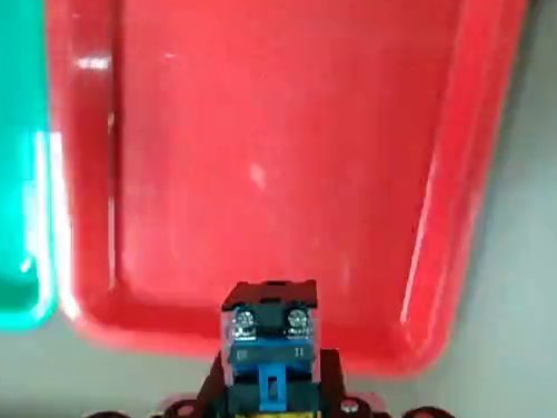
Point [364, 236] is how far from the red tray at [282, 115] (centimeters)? 9.8 centimeters
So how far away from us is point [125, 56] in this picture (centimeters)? 27.8 centimeters
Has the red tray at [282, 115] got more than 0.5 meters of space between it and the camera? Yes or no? no
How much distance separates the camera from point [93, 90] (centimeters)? 27.3 centimeters
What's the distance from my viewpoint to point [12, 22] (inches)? 10.9 inches
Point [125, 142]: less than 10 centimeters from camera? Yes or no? no
